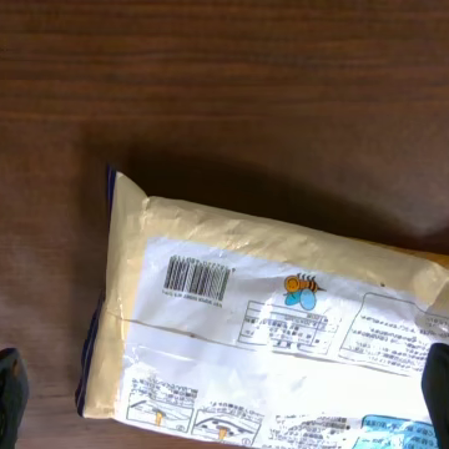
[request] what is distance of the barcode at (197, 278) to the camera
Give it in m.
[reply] 0.165 m
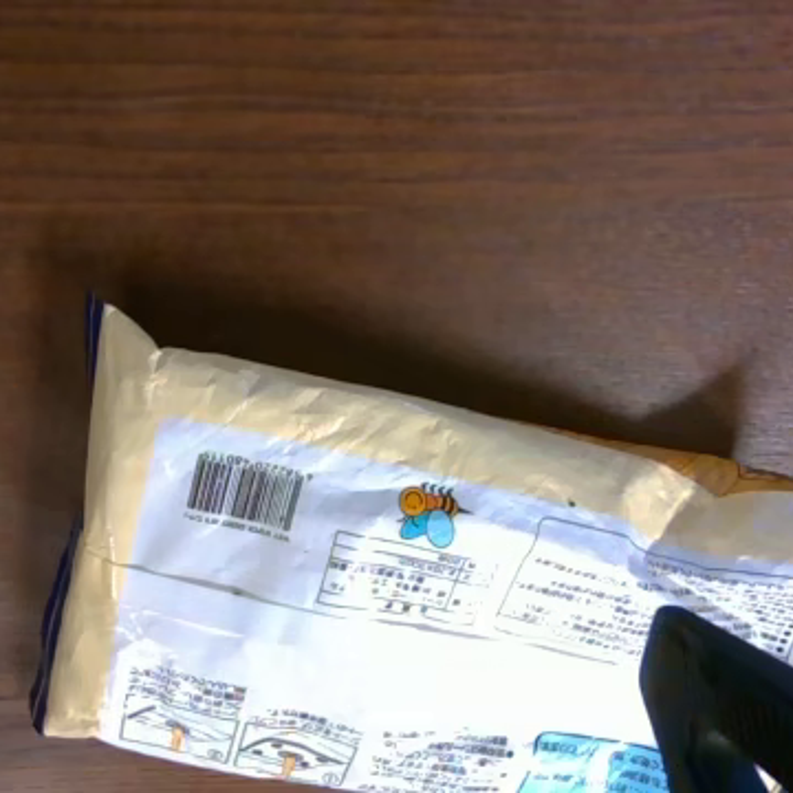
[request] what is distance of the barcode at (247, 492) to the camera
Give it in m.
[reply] 0.166 m
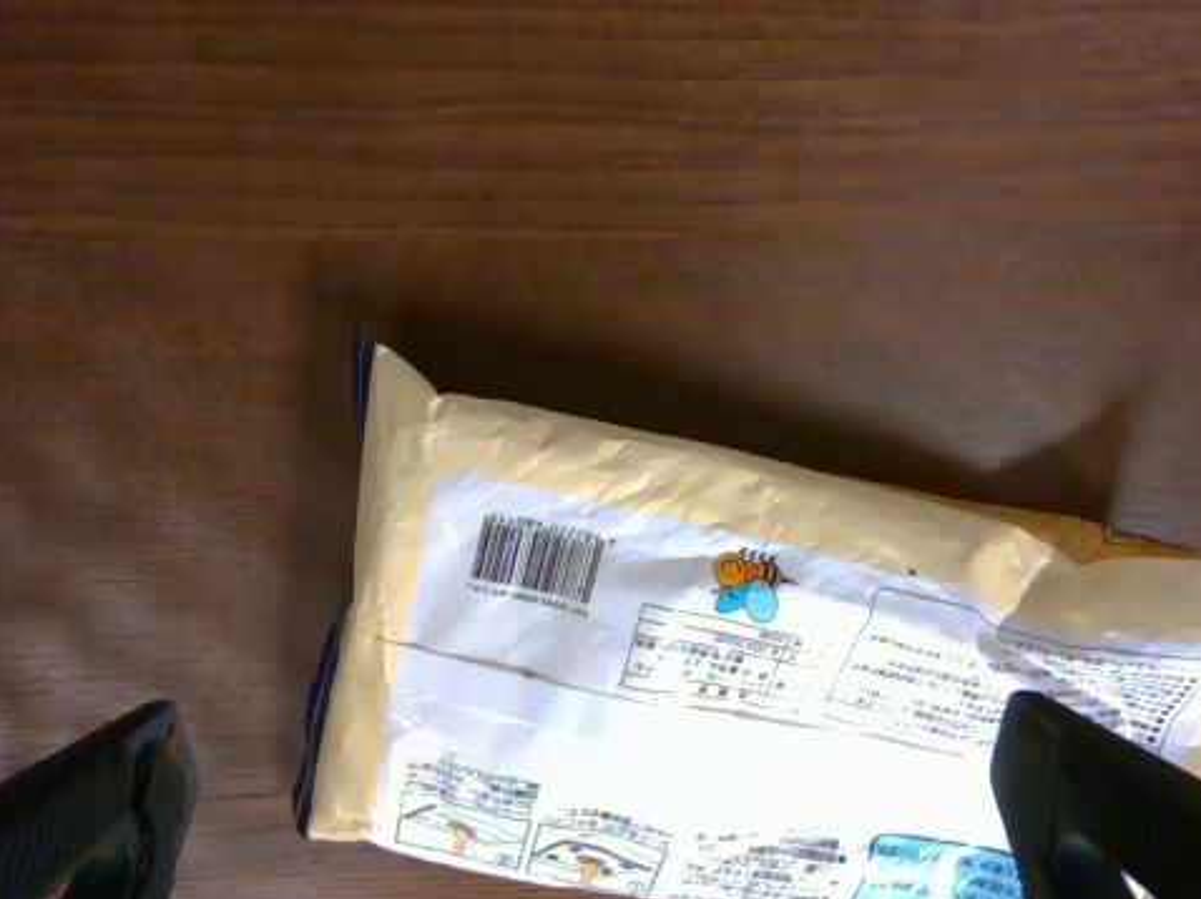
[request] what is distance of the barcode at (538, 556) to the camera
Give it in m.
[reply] 0.165 m
